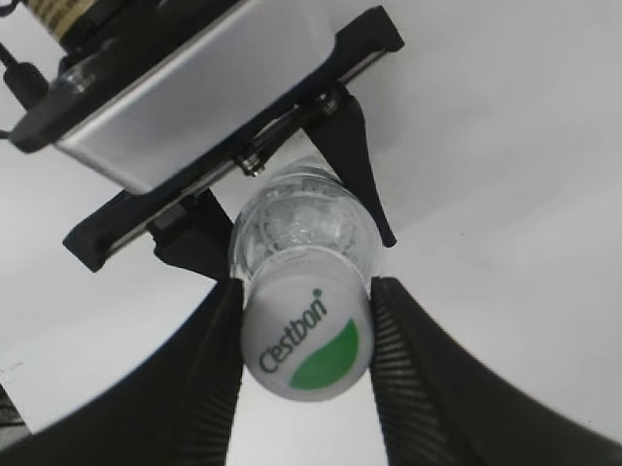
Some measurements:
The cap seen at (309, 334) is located 16 mm from the end effector's fingertips.
